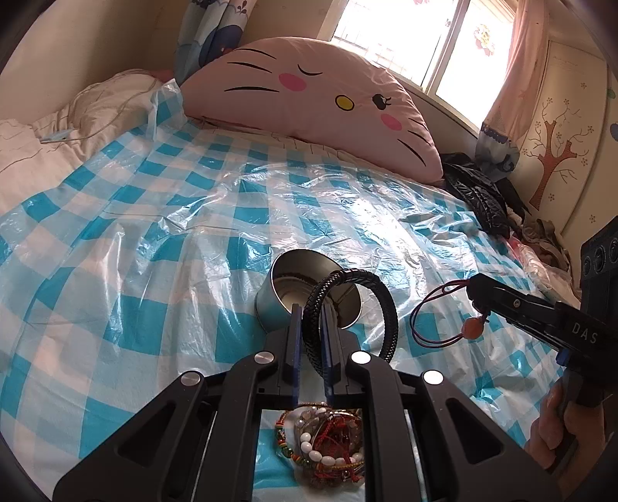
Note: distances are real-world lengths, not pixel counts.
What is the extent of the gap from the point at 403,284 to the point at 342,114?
25.83 inches

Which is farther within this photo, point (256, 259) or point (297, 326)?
point (256, 259)

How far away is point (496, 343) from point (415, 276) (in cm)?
19.7

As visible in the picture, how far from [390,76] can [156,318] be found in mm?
1100

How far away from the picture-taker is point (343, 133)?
76.2 cm

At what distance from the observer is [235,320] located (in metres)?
0.21

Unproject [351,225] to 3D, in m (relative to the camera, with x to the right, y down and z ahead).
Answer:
(0.087, -0.051, 0.457)

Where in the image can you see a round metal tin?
(305,292)

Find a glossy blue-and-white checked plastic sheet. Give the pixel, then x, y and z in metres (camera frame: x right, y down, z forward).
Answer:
(162,278), at (-0.150, 0.028, 0.215)

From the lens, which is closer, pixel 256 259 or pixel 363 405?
pixel 363 405

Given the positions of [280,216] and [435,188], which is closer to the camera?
[280,216]

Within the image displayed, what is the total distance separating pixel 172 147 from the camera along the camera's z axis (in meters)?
0.47

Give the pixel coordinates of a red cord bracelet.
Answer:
(444, 317)

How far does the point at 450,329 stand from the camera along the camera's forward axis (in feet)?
0.91

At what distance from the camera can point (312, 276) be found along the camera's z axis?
0.27 m

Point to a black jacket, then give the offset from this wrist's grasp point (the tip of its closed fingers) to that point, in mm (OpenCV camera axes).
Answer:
(479, 197), offset (748, -270, 685)

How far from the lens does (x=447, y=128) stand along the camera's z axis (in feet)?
3.37

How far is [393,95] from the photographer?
75.6 cm

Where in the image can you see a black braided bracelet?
(355, 313)

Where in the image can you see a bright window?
(406, 43)

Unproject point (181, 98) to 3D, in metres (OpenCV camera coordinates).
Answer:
(-0.344, -0.421, 0.488)

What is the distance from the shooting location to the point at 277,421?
15.3 centimetres

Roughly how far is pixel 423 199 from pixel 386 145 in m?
0.24
